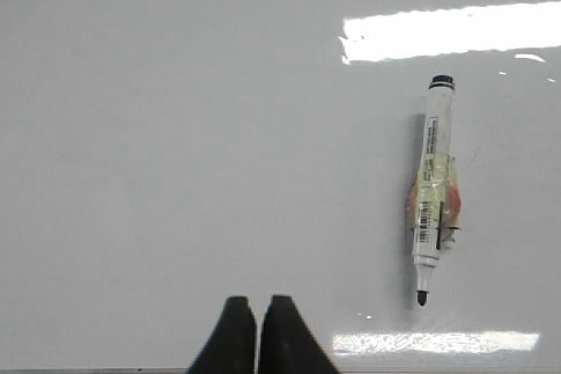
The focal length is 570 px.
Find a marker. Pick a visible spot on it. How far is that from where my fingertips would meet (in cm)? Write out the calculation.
Where the fingertips would meet: at (256, 337), depth ~ 11.6 cm
Marker: at (432, 197), depth ~ 32.4 cm
Ahead = object depth - fingertip depth = 32.4 - 11.6 = 20.8 cm
Right of the fingertips ~ 9.9 cm
Down from the fingertips ~ -2.0 cm
Straight-line distance = sqrt(ahead**2 + right**2 + down**2) = sqrt(20.8**2 + 9.9**2 + (-2.0)**2) = 23.1 cm
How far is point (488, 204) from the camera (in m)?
0.35
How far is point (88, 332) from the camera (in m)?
0.33
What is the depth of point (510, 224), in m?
0.34
